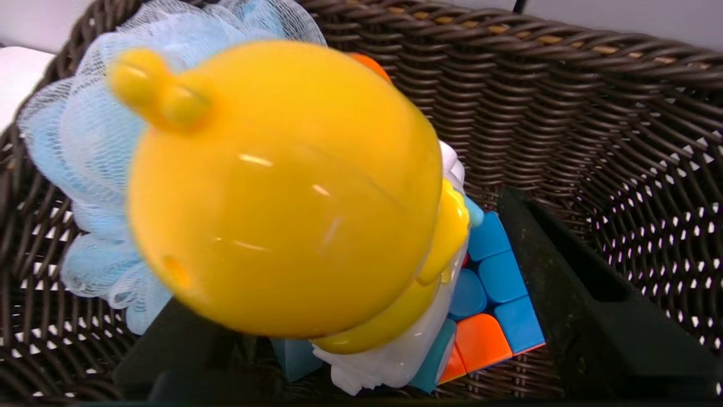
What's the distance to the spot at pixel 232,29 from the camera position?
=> 122 millimetres
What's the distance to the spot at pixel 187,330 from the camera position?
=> 69 millimetres
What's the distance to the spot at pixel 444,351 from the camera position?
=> 131 millimetres
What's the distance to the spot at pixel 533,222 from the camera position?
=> 95 millimetres
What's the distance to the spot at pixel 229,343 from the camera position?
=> 71 millimetres
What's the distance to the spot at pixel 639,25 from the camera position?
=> 140 millimetres
